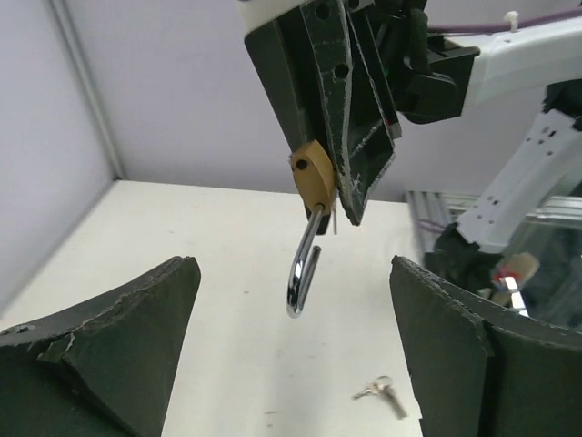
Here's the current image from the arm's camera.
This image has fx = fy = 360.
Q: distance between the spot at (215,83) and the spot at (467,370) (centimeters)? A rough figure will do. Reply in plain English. The real-world distance between the spot at (215,83) and the spot at (467,370) is approximately 76 cm.
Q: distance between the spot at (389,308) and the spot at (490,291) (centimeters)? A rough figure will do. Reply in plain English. The real-world distance between the spot at (389,308) and the spot at (490,291) is approximately 16 cm.
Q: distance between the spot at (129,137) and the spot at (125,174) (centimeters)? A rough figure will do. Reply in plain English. The real-world distance between the spot at (129,137) and the spot at (125,174) is approximately 11 cm.
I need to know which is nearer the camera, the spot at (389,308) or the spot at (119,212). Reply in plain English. For the spot at (389,308) versus the spot at (119,212), closer to the camera is the spot at (389,308).
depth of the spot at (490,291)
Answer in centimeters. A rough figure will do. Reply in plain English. Seen from the camera, the spot at (490,291) lies at a depth of 54 cm.
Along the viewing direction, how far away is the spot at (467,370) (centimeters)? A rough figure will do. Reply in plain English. The distance from the camera to the spot at (467,370) comes out to 8 cm.
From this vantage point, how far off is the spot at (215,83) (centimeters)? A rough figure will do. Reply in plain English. The spot at (215,83) has a depth from the camera of 74 cm.
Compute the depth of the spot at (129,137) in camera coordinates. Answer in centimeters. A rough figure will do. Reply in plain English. The distance between the lens and the spot at (129,137) is 85 cm.
